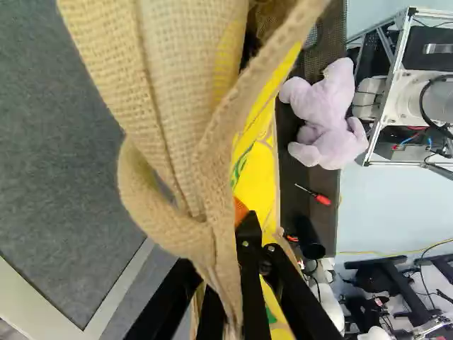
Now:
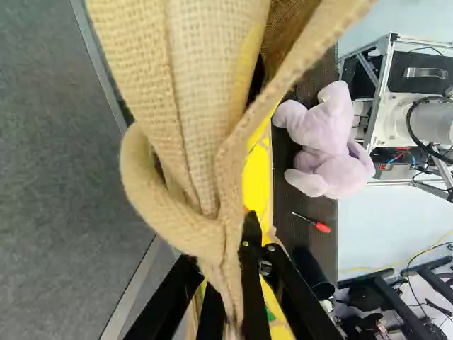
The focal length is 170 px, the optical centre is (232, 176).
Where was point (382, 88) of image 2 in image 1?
[396, 65]
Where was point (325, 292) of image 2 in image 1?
[316, 252]
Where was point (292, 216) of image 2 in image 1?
[294, 186]
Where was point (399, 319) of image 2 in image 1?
[406, 305]
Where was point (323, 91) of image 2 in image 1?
[328, 68]
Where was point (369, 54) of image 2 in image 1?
[388, 29]
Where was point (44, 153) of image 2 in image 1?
[99, 118]
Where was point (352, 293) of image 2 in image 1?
[360, 275]
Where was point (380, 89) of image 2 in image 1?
[394, 66]
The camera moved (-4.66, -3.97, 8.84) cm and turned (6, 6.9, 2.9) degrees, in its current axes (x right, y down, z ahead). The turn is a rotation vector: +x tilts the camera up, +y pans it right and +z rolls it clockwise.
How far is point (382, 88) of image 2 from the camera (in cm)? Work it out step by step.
Match in image 1: (396, 65)
Lens distortion: too large to triangulate
Estimated depth ~ 57.6 cm
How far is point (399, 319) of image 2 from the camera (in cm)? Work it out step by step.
Match in image 1: (406, 305)
Lens distortion: too large to triangulate
Estimated depth ~ 201.1 cm
